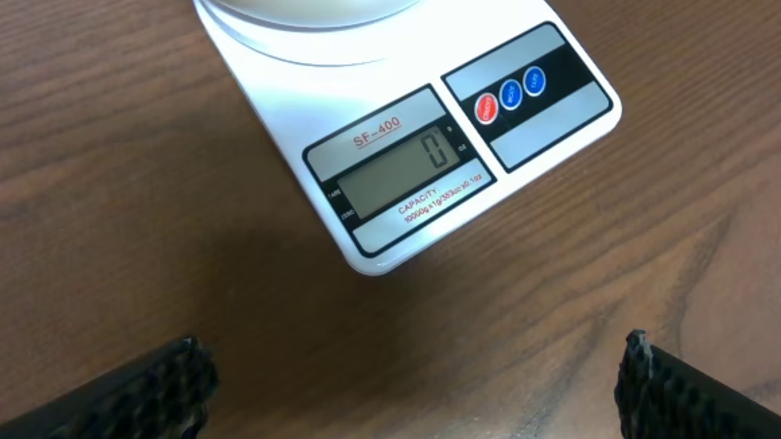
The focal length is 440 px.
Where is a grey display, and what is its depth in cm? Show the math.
Position in the image: (418, 159)
Edges: (349, 200), (447, 142)
Apparent size = √((447 − 349)² + (200 − 142)²) = 114 px
Physical size ≈ 5.1 cm
Distance from the camera = focal length × physical size / apparent size = 440 × 5.1 / 114 = 19.7 cm
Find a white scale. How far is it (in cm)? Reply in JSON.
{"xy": [426, 105], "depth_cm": 19.9}
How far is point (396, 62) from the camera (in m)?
0.203
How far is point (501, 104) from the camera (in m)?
0.203
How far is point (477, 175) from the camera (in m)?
0.193
